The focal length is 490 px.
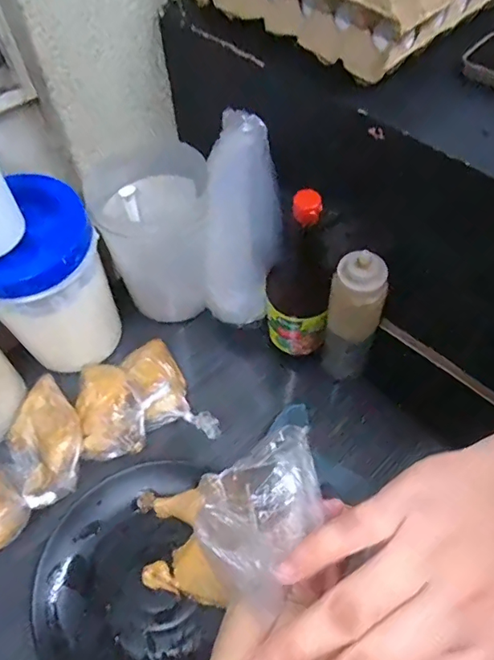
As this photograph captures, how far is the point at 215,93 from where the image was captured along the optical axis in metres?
0.633

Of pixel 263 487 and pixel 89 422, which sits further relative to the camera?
pixel 89 422

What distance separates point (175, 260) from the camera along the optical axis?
0.695 metres

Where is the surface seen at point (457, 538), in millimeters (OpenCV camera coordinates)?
(82, 81, 184)

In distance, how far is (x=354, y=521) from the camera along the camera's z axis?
0.613ft

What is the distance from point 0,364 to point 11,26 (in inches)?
15.69

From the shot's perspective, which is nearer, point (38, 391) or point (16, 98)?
point (16, 98)

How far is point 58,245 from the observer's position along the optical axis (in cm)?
59.1

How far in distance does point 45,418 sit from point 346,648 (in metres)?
0.567

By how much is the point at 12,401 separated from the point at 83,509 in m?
0.188

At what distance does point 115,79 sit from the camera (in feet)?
2.104

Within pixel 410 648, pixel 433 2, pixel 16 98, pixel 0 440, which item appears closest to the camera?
pixel 410 648

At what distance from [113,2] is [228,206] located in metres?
0.262

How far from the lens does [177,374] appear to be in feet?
2.329

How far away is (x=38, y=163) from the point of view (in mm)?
679

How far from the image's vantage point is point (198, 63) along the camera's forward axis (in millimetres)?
620

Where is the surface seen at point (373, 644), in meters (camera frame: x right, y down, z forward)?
(0.045, 0.113, 0.169)

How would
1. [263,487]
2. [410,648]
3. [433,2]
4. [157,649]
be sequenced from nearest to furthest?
[410,648] < [263,487] < [433,2] < [157,649]

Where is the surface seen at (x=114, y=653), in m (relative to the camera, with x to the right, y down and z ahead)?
(-0.146, 0.356, 0.531)

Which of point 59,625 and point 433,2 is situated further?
point 59,625

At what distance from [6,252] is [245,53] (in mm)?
347

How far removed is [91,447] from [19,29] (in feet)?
1.578

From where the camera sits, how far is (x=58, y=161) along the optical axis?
68.0 centimetres
